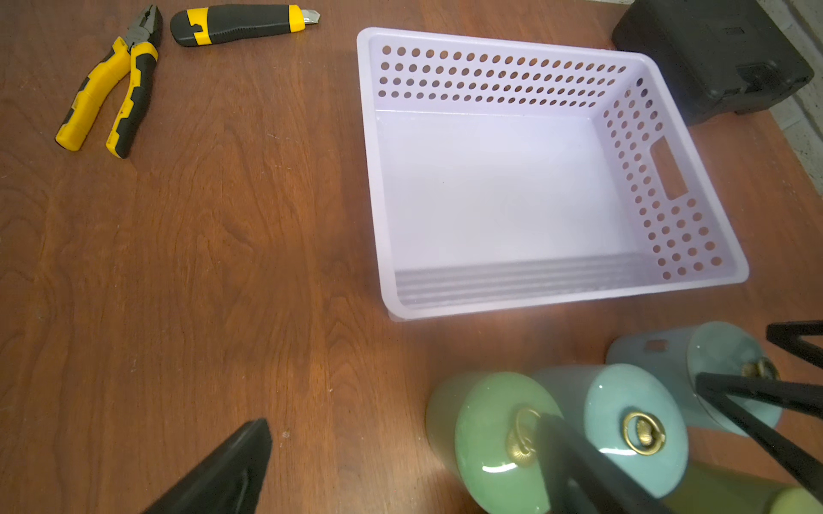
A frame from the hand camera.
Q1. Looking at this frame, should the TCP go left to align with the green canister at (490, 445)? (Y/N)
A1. N

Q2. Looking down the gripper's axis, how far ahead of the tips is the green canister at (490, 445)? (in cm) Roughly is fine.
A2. Roughly 5cm.

